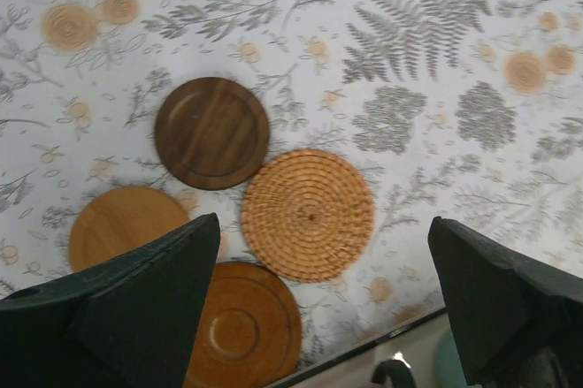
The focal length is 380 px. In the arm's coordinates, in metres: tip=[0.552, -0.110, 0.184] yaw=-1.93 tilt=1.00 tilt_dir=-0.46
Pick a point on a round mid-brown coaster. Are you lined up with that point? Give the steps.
Round mid-brown coaster: pixel (306, 209)
Where the gripper would land if lowered straight down: (297, 226)
Gap right in the picture ≈ 0.006 m
Gap up in the picture ≈ 0.014 m
Picture right, in the arm's axes = (cos(yaw), sin(yaw)) = (cos(-1.93), sin(-1.93)) = (-0.352, -0.936)
Picture up, in the arm's axes = (-sin(yaw), cos(yaw)) = (0.936, -0.352)
Move = gap right * picture right + gap up * picture up = 0.006 * (-0.352, -0.936) + 0.014 * (0.936, -0.352) = (0.011, -0.011) m
New position = tip + move = (0.552, -0.110) + (0.011, -0.011) = (0.563, -0.121) m
Length of the move = sqrt(0.011^2 + (-0.011)^2) = 0.016 m
Lined up (within 0.02 m)? 0.016 < 0.02, so yes
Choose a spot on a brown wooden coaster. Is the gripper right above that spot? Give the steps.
Brown wooden coaster: pixel (132, 215)
Where the gripper would land if lowered straight down: (297, 226)
Gap right in the picture ≈ -0.126 m
Gap up in the picture ≈ 0.008 m
Picture right, in the arm's axes = (cos(yaw), sin(yaw)) = (cos(-1.93), sin(-1.93)) = (-0.352, -0.936)
Picture up, in the arm's axes = (-sin(yaw), cos(yaw)) = (0.936, -0.352)
Move = gap right * picture right + gap up * picture up = -0.126 * (-0.352, -0.936) + 0.008 * (0.936, -0.352) = (0.052, 0.115) m
New position = tip + move = (0.552, -0.110) + (0.052, 0.115) = (0.604, 0.005) m
Length of the move = sqrt(0.052^2 + 0.115^2) = 0.126 m
Lined up (within 0.02 m)? 0.126 >= 0.02, so no
